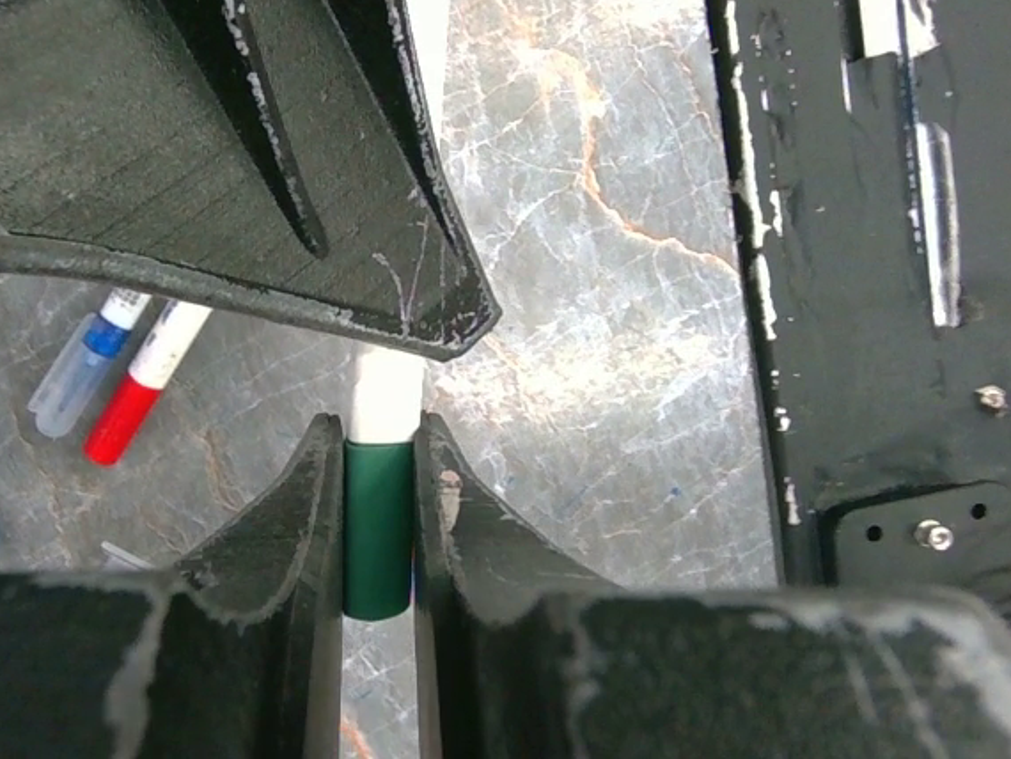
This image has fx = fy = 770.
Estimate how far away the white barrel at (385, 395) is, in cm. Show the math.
Physical size: about 1.2 cm
Endpoints: (351, 392), (421, 400)
Size in the image = sqrt((421 - 351)^2 + (400 - 392)^2) = 70 px
Depth = focal length * physical size / size in the image = 770 * 1.2 / 70 = 13.2 cm
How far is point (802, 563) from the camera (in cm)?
27.9
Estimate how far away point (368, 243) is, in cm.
11.1
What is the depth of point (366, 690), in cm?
27.2
